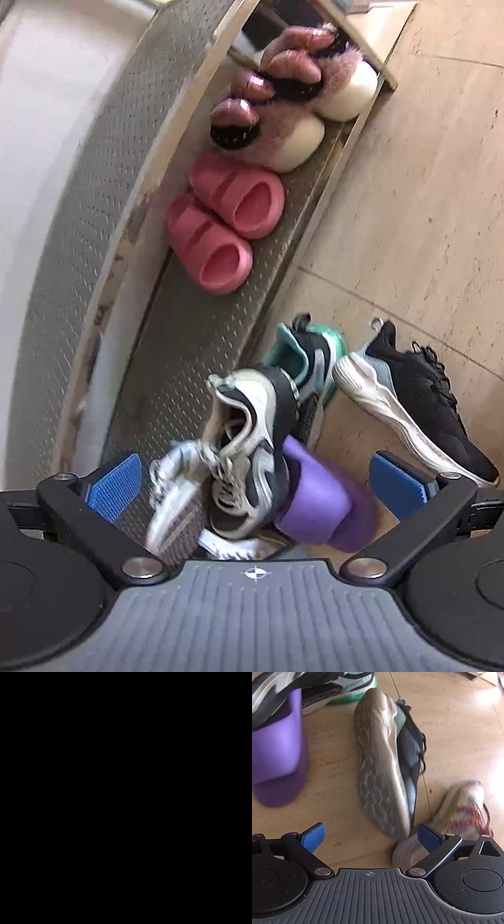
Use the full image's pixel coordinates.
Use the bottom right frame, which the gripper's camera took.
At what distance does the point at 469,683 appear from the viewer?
1.144 feet

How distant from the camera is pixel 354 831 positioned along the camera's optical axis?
9.90 inches

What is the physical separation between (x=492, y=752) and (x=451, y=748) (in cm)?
18.3

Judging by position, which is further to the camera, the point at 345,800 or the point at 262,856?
the point at 345,800

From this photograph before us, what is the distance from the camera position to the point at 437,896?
0.158ft

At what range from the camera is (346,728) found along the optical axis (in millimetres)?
244

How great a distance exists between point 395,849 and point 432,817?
0.093 meters

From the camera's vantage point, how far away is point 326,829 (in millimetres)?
239

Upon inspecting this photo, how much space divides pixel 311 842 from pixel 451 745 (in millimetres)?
325

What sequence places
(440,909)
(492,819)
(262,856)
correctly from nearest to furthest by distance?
(440,909) → (262,856) → (492,819)

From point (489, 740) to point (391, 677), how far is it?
322mm

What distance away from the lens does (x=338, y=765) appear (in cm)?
24.2

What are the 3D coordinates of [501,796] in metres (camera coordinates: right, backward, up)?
(0.371, -0.377, -0.004)

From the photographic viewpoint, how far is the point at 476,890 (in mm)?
46

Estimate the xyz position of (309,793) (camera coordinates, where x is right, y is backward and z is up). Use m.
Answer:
(-0.105, -0.230, 0.006)

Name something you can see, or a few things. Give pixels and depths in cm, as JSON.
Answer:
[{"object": "purple slide", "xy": [275, 752], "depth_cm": 15.7}]

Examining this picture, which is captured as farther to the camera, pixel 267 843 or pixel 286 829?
pixel 286 829

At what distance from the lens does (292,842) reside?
3.23 inches
